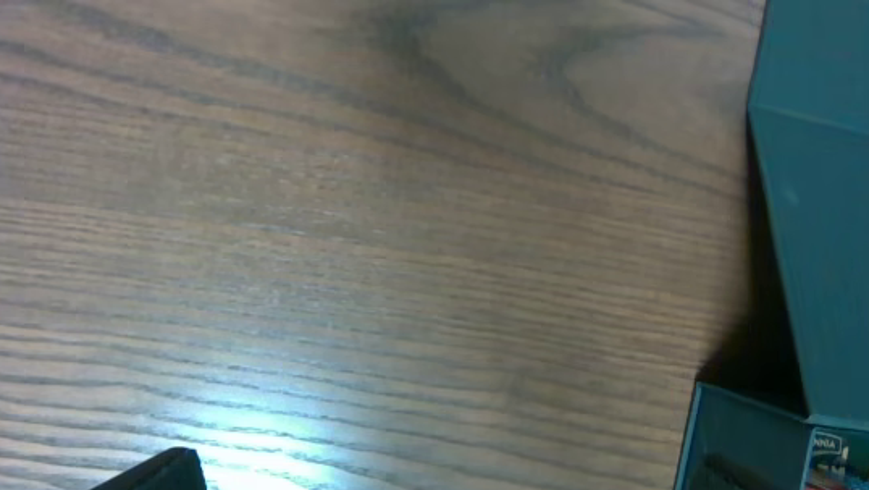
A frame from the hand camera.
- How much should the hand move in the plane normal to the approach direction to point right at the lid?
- 24.8 centimetres right, then 4.3 centimetres up
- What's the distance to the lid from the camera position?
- 31.4 centimetres
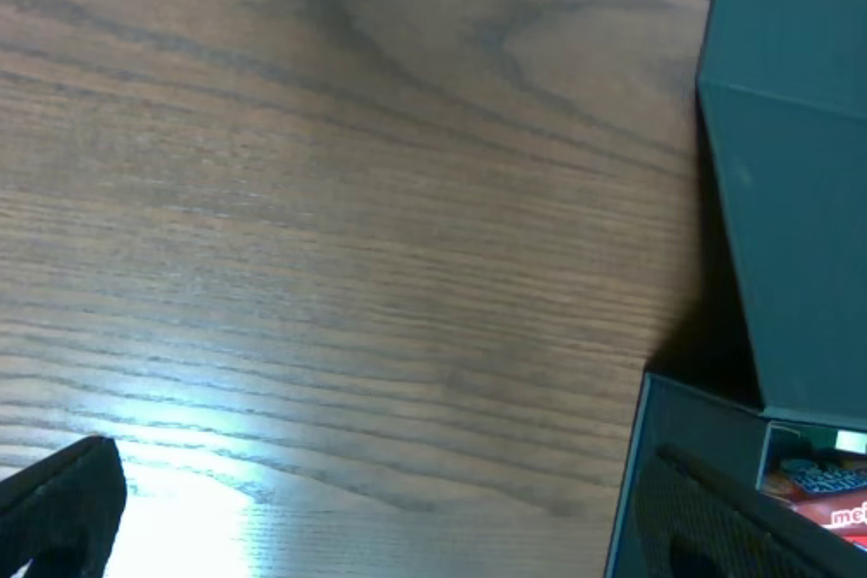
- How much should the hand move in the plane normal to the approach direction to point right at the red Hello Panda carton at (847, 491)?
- 22.9 centimetres right, then 14.2 centimetres down
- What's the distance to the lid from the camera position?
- 31.6 centimetres
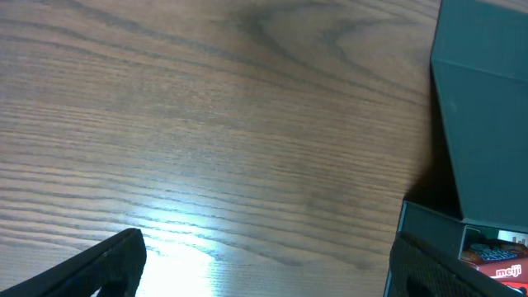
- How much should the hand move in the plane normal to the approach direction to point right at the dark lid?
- 25.1 centimetres right, then 3.2 centimetres up
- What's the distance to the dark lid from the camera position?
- 31.1 centimetres
